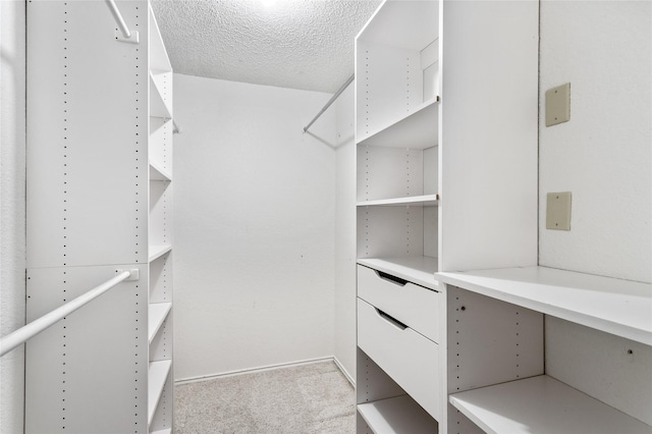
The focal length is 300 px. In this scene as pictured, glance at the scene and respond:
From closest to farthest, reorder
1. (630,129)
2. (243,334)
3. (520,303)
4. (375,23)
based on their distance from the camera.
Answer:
(520,303), (630,129), (375,23), (243,334)

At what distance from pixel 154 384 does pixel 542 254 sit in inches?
69.3

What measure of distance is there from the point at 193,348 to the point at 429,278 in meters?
2.11

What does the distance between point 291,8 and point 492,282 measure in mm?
1606

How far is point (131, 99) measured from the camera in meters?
1.13

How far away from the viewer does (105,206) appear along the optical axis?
43.6 inches

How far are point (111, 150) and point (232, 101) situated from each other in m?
1.55

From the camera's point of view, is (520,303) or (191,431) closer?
(520,303)

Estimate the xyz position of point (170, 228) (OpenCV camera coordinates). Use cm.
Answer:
(-96, 7, 189)

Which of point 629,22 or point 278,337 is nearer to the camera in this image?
point 629,22

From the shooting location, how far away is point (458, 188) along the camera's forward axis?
0.94 metres

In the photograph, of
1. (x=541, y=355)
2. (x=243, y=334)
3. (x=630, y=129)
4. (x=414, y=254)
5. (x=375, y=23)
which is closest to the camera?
(x=630, y=129)

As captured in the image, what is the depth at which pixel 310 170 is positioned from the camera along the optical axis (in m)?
2.68

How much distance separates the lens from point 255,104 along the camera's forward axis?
2.54 m

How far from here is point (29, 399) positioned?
1019 millimetres

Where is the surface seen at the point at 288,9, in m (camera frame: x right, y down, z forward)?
(-0.19, -1.08, 1.59)

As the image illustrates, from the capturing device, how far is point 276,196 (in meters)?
2.60

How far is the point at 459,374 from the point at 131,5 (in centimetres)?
170

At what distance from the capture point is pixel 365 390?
1.48 metres

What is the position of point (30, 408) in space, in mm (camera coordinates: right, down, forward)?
(-987, 637, 1017)

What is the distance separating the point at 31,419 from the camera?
1.02 metres

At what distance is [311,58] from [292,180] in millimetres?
961

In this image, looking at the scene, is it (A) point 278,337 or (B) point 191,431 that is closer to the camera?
(B) point 191,431
